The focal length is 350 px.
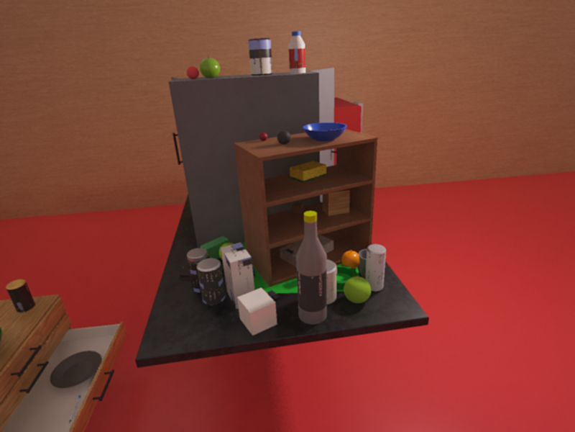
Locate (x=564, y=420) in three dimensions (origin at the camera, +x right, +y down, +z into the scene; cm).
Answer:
(104.6, 77.0, 132.9)

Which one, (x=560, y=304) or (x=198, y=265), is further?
(x=560, y=304)

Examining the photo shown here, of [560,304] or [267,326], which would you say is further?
[560,304]

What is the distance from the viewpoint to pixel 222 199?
4.142ft

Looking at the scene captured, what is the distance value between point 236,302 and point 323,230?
0.34m

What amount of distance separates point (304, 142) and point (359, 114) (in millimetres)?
1339

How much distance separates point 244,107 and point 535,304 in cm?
188.3

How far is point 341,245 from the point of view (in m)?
1.27

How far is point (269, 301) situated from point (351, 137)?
0.55m

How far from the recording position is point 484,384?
1483 mm

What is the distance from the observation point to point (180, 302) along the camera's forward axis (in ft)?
3.39

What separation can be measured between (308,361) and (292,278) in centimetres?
72.5

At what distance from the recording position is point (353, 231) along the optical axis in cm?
127.6

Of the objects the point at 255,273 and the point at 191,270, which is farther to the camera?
the point at 255,273

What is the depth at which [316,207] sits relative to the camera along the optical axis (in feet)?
4.16

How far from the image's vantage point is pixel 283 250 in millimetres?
1183

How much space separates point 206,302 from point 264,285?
181 mm

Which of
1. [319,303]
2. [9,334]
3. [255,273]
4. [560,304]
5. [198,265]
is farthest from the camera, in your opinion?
[560,304]

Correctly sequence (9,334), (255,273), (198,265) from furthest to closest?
(9,334) → (255,273) → (198,265)

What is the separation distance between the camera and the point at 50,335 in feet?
4.68

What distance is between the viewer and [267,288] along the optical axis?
1074mm

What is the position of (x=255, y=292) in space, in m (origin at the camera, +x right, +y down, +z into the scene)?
(-0.085, 0.204, 0.939)

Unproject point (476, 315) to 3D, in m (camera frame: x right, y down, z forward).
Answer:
(1.003, 0.526, 1.871)
